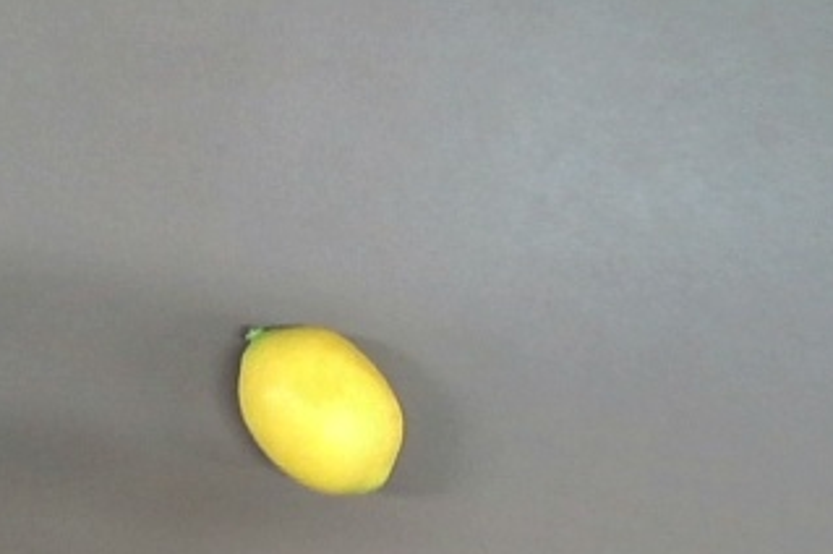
> Measure the width of the lemon from the image. Use meters. No need to be exact.
roughly 0.07 metres
> Need depth of the lemon from the camera. Use meters. No need to be exact.
roughly 0.43 metres
